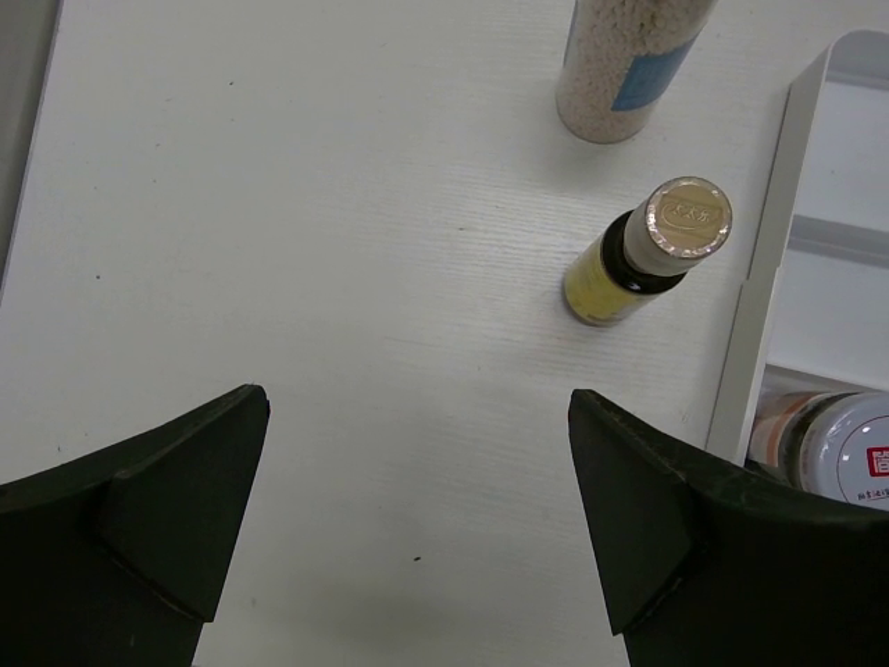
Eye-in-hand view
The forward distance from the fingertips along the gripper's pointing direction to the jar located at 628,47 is 6.6 inches.
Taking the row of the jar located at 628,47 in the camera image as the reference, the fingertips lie below it.
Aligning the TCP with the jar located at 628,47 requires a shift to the right.
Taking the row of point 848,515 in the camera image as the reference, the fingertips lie above it.
